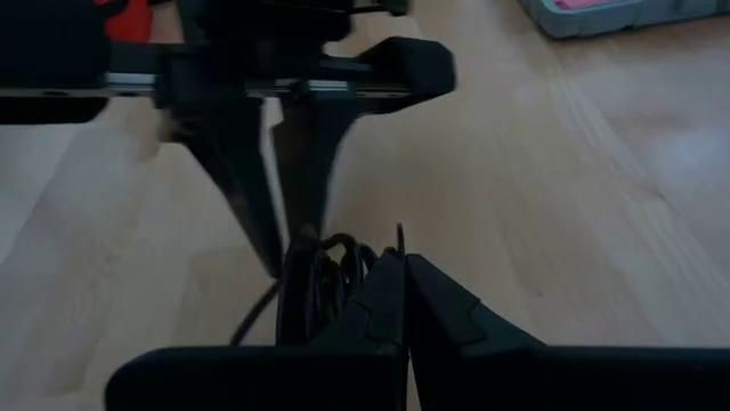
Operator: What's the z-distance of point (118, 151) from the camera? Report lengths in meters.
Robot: About 0.283 m
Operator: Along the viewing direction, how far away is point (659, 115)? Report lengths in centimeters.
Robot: About 22.3 cm
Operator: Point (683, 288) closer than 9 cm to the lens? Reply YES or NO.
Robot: NO
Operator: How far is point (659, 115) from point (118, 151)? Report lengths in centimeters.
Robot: About 37.3 cm
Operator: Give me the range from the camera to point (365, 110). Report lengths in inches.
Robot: About 6.5 in
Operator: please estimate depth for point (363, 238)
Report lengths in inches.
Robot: About 8.0 in
